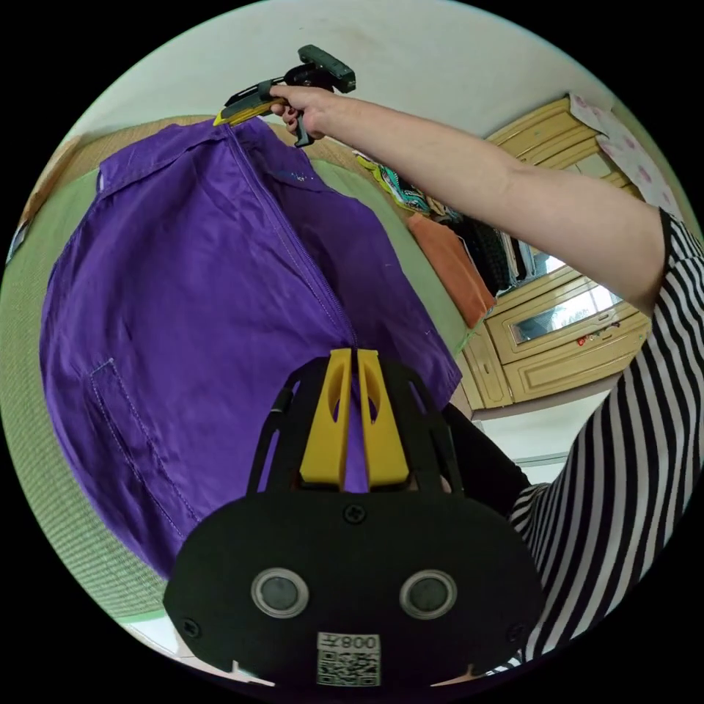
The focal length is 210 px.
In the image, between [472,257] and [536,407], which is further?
[536,407]

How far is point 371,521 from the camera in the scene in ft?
0.149

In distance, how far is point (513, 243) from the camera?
74.0 cm

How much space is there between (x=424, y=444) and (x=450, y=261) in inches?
28.96

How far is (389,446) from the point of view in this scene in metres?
0.073

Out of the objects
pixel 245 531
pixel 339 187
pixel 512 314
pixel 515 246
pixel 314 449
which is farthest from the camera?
pixel 512 314

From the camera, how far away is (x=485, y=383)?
1515 millimetres

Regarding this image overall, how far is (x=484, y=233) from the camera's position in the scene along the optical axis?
0.787 meters

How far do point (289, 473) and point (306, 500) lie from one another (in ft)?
0.052

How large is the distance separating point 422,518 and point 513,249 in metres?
1.195

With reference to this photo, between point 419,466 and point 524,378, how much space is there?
1801mm

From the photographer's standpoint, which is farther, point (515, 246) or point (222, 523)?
point (515, 246)

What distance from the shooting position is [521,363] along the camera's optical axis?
127.2 centimetres

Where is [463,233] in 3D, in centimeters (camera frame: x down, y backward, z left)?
(-64.9, -86.1, -56.3)

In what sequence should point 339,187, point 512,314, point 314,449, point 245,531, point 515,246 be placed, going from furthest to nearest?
point 512,314, point 515,246, point 339,187, point 314,449, point 245,531

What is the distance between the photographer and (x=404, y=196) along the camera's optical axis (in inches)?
24.92

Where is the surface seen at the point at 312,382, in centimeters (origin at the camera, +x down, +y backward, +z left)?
(1.1, -10.0, 2.0)

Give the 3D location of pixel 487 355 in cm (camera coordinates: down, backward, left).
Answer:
(-3.8, -142.1, -103.3)

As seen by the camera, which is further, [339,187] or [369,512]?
[339,187]

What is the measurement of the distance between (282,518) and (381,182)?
984 mm

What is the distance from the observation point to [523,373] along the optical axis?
1.286m

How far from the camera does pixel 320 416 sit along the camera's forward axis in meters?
0.084

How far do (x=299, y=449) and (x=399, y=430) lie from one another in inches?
1.55
